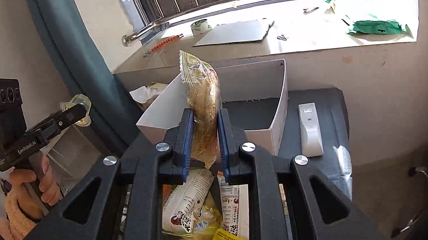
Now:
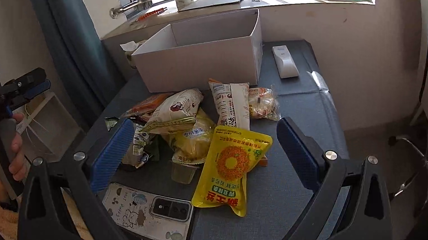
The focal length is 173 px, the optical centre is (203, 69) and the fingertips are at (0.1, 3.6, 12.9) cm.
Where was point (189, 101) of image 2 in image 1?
[193, 201]
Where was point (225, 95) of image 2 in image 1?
[232, 199]
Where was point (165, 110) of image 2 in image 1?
[166, 220]
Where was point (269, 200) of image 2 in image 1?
out of view
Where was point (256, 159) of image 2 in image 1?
out of view
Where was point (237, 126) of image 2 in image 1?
[237, 234]
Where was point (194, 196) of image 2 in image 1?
out of view
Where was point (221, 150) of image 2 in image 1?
out of view
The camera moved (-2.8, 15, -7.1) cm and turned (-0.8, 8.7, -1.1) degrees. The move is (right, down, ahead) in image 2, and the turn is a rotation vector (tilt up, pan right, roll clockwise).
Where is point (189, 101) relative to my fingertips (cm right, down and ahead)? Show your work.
In image 1: (193, 201)
Lens distortion: too large to triangulate
Depth ≈ 28.2 cm
Right of the camera = (x − centre x) × depth ÷ focal length = (189 − 203) × 28.2 ÷ 173 = -2.3 cm
Down from the camera = (y − centre y) × depth ÷ focal length = (101 − 69) × 28.2 ÷ 173 = 5.2 cm
Offset = (right, down, depth) − fingertips = (-2.3, 5.2, 28.2) − (0.1, 3.6, 12.9) = (-2.4, 1.6, 15.3) cm
Is that point where the fingertips would close? no
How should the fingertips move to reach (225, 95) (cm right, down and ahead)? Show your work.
In image 1: (232, 199)
Lens distortion: too large to triangulate
Depth ≈ 27.9 cm
Right of the camera = (x − centre x) × depth ÷ focal length = (225 − 203) × 27.9 ÷ 173 = 3.5 cm
Down from the camera = (y − centre y) × depth ÷ focal length = (95 − 69) × 27.9 ÷ 173 = 4.2 cm
Offset = (right, down, depth) − fingertips = (3.5, 4.2, 27.9) − (0.1, 3.6, 12.9) = (3.4, 0.6, 15.0) cm
Is that point where the fingertips would close? no
